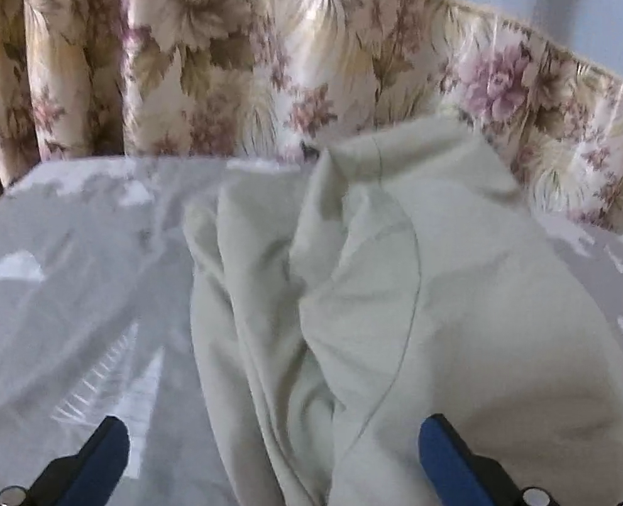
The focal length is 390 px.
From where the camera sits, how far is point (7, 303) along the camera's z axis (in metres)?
0.21

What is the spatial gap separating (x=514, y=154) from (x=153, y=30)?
20.71 inches

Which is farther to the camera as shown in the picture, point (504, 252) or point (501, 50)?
point (501, 50)

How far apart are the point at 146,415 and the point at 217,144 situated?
43.7 centimetres

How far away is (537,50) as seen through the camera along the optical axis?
1.341 ft

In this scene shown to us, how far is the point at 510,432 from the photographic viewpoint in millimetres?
124

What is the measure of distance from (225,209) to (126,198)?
0.499ft

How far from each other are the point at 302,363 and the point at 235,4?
0.46 meters

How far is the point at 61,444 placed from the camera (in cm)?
14.2

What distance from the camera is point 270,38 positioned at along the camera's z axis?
1.370 ft

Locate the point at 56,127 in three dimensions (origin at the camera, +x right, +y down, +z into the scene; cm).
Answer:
(-30.4, -16.8, 38.4)

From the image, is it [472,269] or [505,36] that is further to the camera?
[505,36]

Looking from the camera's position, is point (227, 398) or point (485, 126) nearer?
point (227, 398)

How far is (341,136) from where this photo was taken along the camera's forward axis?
17.45 inches

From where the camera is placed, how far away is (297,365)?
0.527 feet

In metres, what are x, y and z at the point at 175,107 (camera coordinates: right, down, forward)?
(-0.162, -0.184, 0.434)

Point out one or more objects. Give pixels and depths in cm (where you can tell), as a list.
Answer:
- floral band [271,53]
- table [32,348]: 18.3 cm
- pale green garment [371,323]: 15.5 cm

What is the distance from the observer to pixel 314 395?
0.15 m
